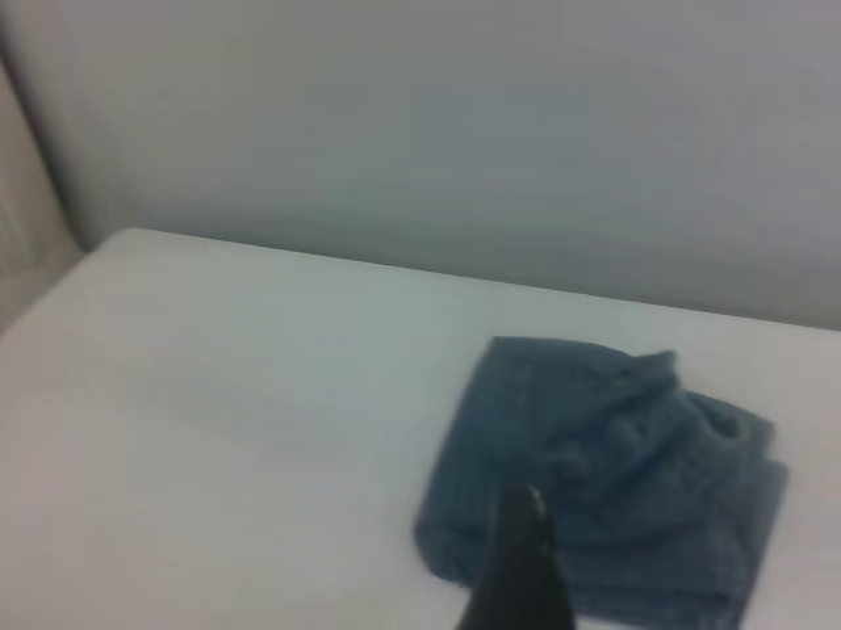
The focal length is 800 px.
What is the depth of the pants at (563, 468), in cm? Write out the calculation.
True size ≈ 28.0 cm
Edges: (445, 439), (771, 519)
Apparent size = √((771 - 445)² + (519 - 439)²) = 336 px
Distance = focal length · true size / apparent size = 800 · 28.0 / 336 = 66.7 cm
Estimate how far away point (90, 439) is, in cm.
81.7
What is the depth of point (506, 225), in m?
0.95
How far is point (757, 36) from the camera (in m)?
0.70
